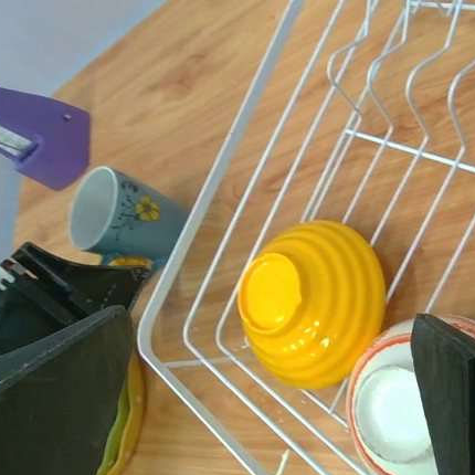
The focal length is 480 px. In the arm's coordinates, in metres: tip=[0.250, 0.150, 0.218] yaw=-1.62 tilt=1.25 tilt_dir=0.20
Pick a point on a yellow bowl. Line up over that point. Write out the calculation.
Yellow bowl: pixel (310, 297)
Where the gripper would land: (470, 362)
Offset right in the picture ~ -0.077 m
Offset up in the picture ~ 0.041 m
Picture right, in the arm's axes = (cos(yaw), sin(yaw)) = (cos(-1.62), sin(-1.62)) = (-0.049, -0.999)
Picture up, in the arm's axes = (-sin(yaw), cos(yaw)) = (0.999, -0.049)
Move = offset right * picture right + offset up * picture up = -0.077 * (-0.049, -0.999) + 0.041 * (0.999, -0.049) = (0.045, 0.075) m
Target = tip + move = (0.250, 0.150) + (0.045, 0.075) = (0.295, 0.225) m
Distance to move = sqrt(0.045**2 + 0.075**2) = 0.087 m
Lined up to begin with (within 0.02 m)? 0.087 >= 0.02, so no
